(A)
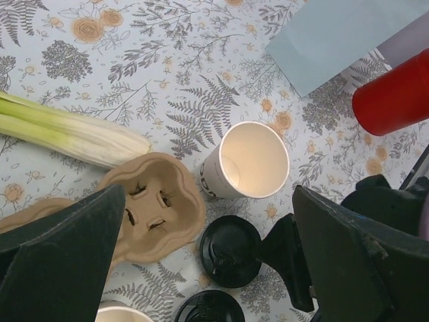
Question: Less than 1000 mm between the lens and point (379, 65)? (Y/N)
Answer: Y.

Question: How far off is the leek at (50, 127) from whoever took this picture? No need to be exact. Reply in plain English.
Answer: The range from the camera to the leek at (50, 127) is 332 mm.

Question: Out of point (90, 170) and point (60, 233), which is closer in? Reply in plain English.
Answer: Of point (90, 170) and point (60, 233), the shallower in depth is point (60, 233).

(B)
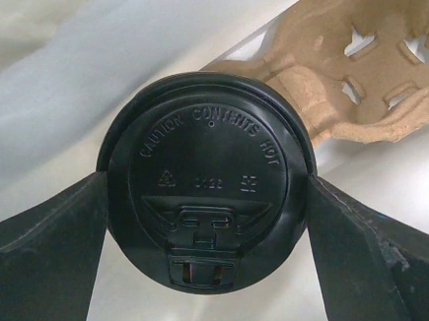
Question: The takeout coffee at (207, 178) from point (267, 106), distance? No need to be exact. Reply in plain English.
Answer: distance from the takeout coffee at (207, 178) to point (267, 106) is roughly 34 mm

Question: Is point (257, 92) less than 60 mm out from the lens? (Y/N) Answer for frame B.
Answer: N.

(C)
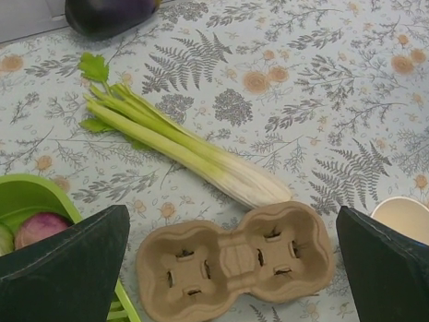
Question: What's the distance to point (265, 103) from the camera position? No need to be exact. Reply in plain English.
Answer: In camera coordinates, point (265, 103) has a depth of 546 mm.

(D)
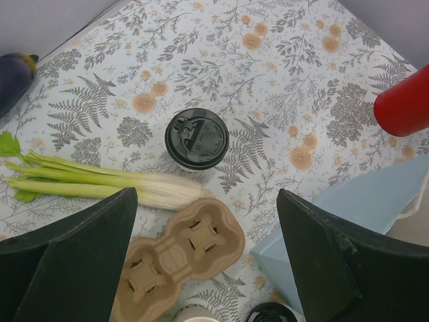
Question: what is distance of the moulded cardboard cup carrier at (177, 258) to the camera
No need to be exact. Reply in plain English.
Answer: Along the camera's viewing axis, the moulded cardboard cup carrier at (177, 258) is 370 mm out.

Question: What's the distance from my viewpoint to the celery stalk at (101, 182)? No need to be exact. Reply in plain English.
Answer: The image puts the celery stalk at (101, 182) at a depth of 416 mm.

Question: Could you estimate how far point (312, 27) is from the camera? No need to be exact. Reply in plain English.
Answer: The range from the camera to point (312, 27) is 582 mm.

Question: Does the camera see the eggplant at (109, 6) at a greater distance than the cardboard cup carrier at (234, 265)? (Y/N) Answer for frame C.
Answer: Y.

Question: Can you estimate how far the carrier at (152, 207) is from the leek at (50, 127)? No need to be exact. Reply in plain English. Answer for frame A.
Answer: Measured in 3D, the distance from the leek at (50, 127) to the carrier at (152, 207) is 147 mm.

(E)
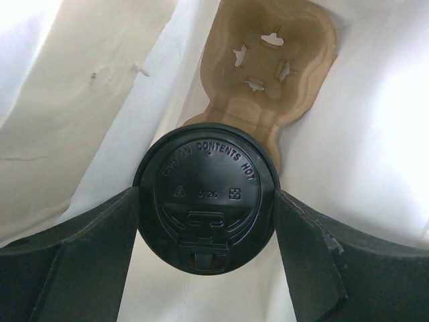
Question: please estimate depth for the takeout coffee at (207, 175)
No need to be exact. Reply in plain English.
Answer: The z-distance from the camera to the takeout coffee at (207, 175) is 144 mm.

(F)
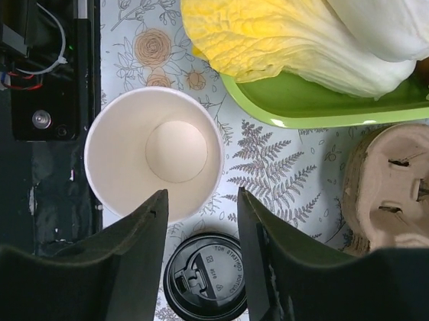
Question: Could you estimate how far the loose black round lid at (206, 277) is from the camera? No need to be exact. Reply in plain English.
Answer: The distance between the camera and the loose black round lid at (206, 277) comes out to 308 mm.

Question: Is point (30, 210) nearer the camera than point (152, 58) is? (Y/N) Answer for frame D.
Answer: Y.

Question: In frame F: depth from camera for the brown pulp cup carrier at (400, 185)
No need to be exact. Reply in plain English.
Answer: The brown pulp cup carrier at (400, 185) lies at roughly 287 mm from the camera.

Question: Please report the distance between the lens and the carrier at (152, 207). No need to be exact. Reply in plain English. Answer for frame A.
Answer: The image puts the carrier at (152, 207) at a depth of 353 mm.

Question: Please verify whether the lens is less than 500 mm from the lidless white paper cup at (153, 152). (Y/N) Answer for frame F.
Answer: Y.

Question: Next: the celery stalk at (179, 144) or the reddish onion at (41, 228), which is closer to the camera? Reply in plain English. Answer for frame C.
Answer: In the depth comparison of the celery stalk at (179, 144) and the reddish onion at (41, 228), the closer one is the reddish onion.

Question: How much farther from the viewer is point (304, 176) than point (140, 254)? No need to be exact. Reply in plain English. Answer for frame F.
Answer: Depth-wise, point (304, 176) exceeds point (140, 254) by 229 mm.

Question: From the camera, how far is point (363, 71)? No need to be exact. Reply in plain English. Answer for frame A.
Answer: By my estimate, point (363, 71) is 606 mm from the camera.

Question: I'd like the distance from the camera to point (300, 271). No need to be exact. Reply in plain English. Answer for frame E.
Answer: From the lens, point (300, 271) is about 104 mm away.

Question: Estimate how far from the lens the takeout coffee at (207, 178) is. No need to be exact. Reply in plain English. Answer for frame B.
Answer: The z-distance from the camera to the takeout coffee at (207, 178) is 144 mm.

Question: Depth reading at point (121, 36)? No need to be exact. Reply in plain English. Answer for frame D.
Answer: From where the picture was taken, point (121, 36) is about 511 mm away.

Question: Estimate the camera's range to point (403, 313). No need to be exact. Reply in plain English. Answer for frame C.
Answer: From where the picture was taken, point (403, 313) is about 87 mm away.

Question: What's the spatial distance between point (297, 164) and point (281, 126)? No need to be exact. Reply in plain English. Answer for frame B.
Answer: The straight-line distance between point (297, 164) and point (281, 126) is 15 mm.

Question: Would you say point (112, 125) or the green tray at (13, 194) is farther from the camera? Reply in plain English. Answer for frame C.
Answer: Out of point (112, 125) and the green tray at (13, 194), the one further from the camera is point (112, 125).

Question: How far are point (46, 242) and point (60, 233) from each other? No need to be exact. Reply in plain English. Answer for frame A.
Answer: The distance separating point (46, 242) and point (60, 233) is roughly 7 mm.

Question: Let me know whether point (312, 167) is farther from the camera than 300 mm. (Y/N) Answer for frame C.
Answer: Y.

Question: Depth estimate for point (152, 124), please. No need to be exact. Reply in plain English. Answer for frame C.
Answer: The distance between the camera and point (152, 124) comes out to 487 mm.

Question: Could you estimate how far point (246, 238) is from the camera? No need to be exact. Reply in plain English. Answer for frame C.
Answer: Seen from the camera, point (246, 238) lies at a depth of 406 mm.

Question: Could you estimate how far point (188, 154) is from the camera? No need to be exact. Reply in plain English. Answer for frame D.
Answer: From the lens, point (188, 154) is about 353 mm away.

